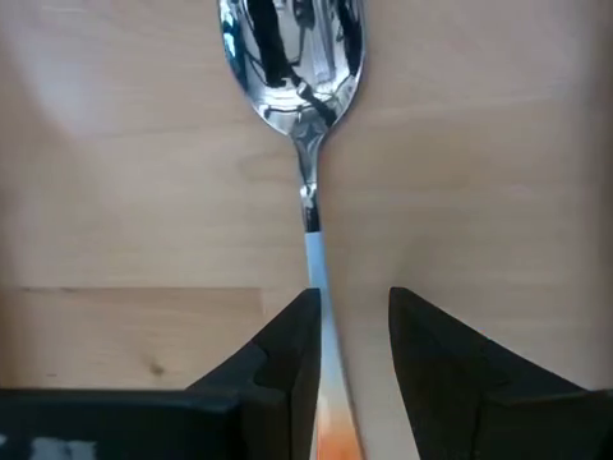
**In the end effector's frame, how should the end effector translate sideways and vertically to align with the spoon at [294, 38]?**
0.014 m left / 0.066 m up

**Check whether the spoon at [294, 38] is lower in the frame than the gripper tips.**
no

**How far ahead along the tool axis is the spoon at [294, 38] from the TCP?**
0.021 m

